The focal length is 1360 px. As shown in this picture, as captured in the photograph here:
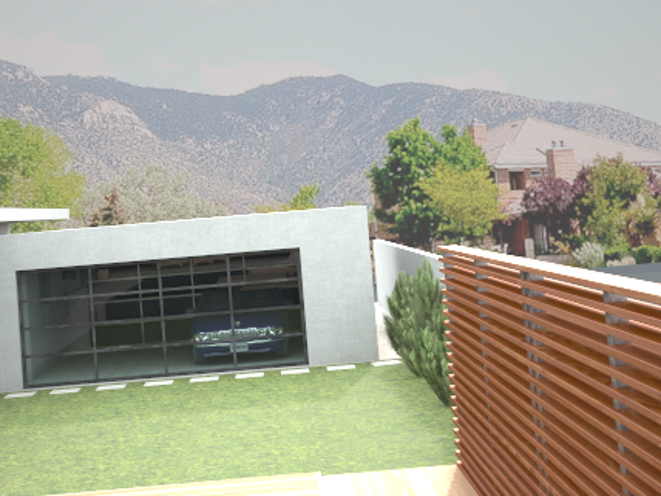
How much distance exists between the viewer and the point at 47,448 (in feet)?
58.1

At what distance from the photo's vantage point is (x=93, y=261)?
2468 centimetres

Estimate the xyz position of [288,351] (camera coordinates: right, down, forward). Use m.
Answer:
(-0.77, 1.85, 25.01)

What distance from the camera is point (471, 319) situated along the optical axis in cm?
949

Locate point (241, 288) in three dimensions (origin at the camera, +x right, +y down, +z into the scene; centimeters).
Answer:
(-162, 71, 2495)

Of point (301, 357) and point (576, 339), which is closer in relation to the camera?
point (576, 339)

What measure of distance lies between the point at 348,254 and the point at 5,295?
620 centimetres

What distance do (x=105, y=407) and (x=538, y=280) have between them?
15.1m

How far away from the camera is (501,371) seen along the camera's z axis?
8.44 metres

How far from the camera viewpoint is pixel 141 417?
19.9 metres

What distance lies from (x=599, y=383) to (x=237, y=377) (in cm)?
1849

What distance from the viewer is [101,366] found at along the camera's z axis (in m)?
24.9

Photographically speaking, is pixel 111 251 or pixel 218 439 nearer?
pixel 218 439

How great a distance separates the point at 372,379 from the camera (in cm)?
2228

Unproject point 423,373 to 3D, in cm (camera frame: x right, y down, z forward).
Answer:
(136, 181, 2033)

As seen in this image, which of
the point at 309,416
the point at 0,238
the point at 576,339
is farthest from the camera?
the point at 0,238

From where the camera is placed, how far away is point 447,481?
417 inches

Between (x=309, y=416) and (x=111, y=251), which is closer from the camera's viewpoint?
(x=309, y=416)

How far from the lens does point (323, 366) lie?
81.0 ft

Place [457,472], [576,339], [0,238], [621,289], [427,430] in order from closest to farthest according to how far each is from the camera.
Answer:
1. [621,289]
2. [576,339]
3. [457,472]
4. [427,430]
5. [0,238]

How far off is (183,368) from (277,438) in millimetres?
8110

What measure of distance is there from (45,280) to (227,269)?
3.30 meters

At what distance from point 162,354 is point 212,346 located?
90 centimetres
